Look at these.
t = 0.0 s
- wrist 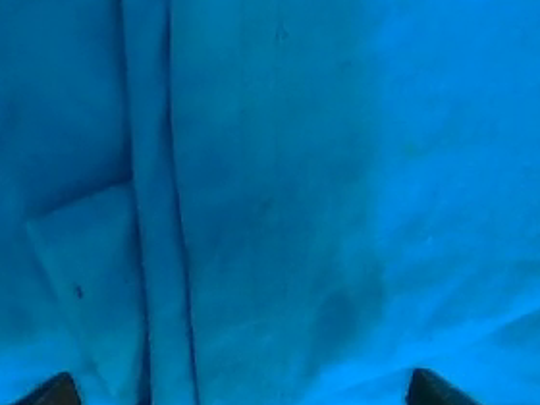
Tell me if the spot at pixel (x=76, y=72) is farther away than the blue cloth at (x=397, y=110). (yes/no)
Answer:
no
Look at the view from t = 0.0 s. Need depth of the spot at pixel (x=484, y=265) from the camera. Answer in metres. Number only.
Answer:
0.182
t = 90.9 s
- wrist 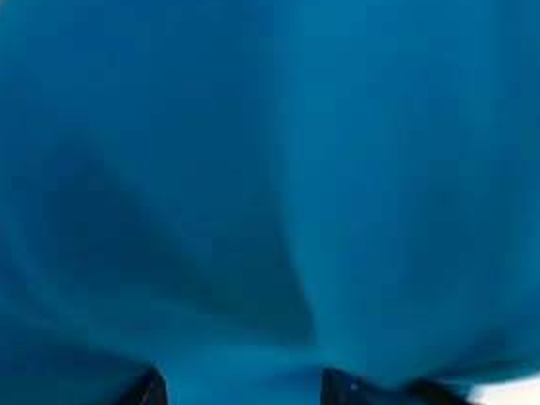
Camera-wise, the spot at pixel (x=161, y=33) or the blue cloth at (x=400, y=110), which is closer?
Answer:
spot at pixel (x=161, y=33)
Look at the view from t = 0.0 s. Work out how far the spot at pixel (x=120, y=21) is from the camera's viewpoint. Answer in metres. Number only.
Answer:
0.127
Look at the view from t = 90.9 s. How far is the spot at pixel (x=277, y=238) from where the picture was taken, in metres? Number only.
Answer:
0.140
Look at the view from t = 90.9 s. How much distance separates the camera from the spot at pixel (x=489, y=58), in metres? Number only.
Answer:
0.142
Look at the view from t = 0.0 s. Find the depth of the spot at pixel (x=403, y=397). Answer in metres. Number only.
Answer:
0.207
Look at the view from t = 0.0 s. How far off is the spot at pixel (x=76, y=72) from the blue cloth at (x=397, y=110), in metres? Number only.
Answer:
0.064
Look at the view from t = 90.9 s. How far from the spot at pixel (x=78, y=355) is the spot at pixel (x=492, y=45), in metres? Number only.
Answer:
0.095
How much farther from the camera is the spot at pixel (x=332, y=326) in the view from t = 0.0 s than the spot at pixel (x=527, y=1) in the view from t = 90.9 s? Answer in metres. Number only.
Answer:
0.028
